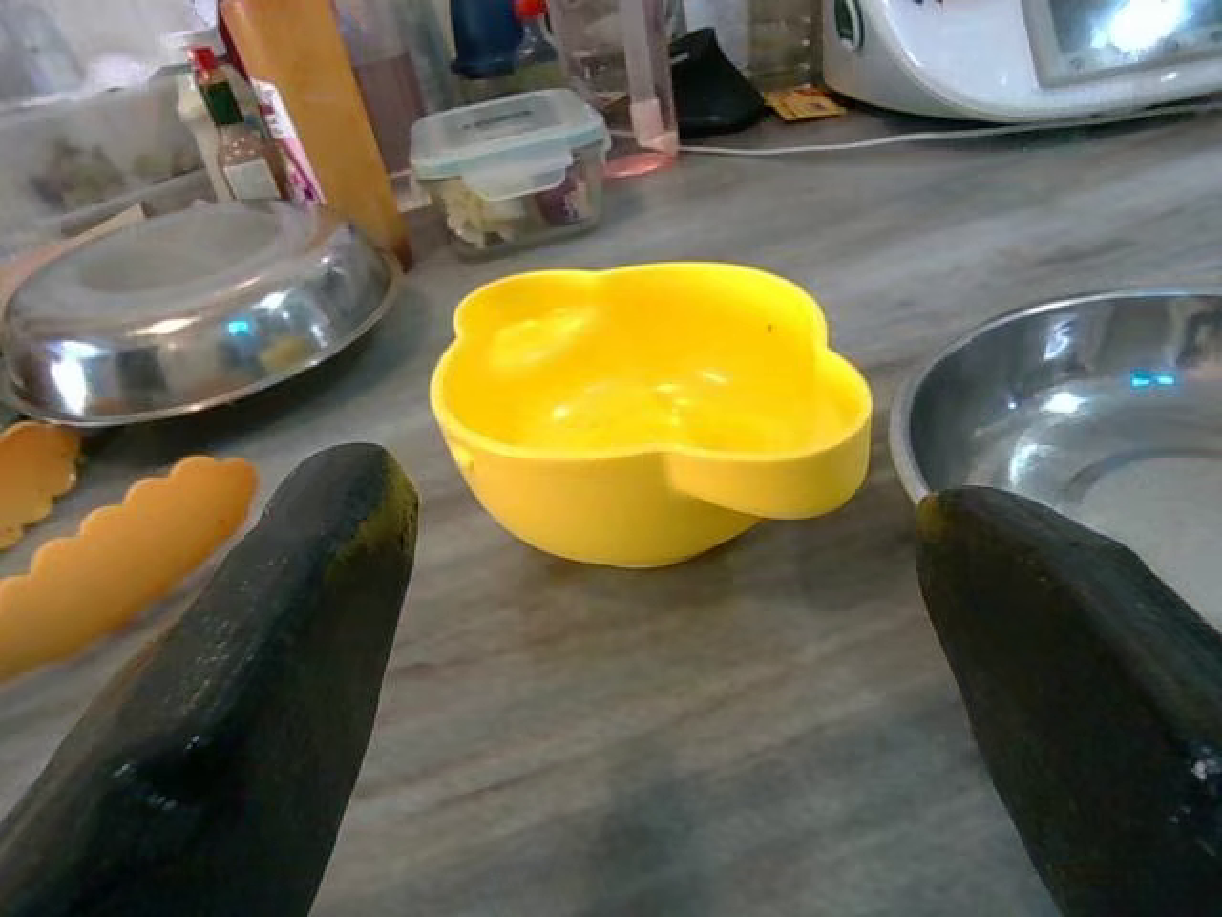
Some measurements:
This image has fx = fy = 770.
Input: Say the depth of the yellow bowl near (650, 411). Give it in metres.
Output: approximately 0.253 metres
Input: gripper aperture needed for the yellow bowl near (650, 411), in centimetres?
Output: approximately 10.2 centimetres
